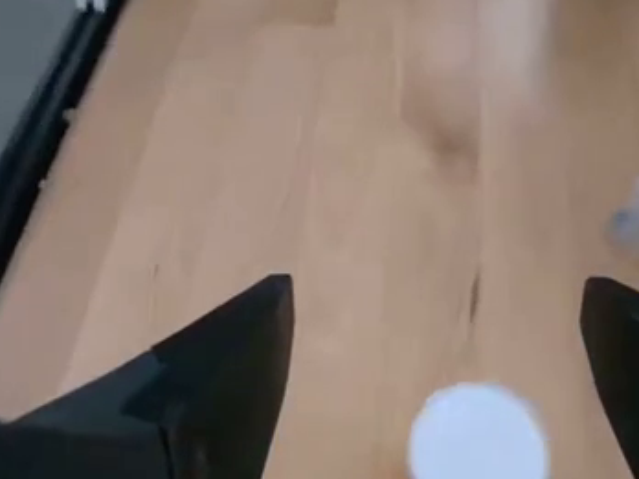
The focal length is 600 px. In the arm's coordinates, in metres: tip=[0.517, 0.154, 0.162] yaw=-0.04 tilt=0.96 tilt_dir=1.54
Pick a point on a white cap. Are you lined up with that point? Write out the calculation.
White cap: at (476, 456)
Spot straight below the gripper: (414, 441)
Gap right in the picture ≈ 0.019 m
Gap up in the picture ≈ -0.004 m
Picture right, in the arm's axes = (cos(yaw), sin(yaw)) = (cos(-0.04), sin(-0.04)) = (0.999, -0.040)
Picture up, in the arm's axes = (-sin(yaw), cos(yaw)) = (0.040, 0.999)
Move = gap right × picture right + gap up × picture up = 0.019 × (0.999, -0.040) + (-0.004) × (0.040, 0.999) = (0.019, -0.005) m
New position = tip + move = (0.517, 0.154) + (0.019, -0.005) = (0.536, 0.149) m
Distance to move = √(0.019² + (-0.005)²) = 0.01965 m
Lined up (within 0.02 m)? 0.01965 < 0.02, so yes
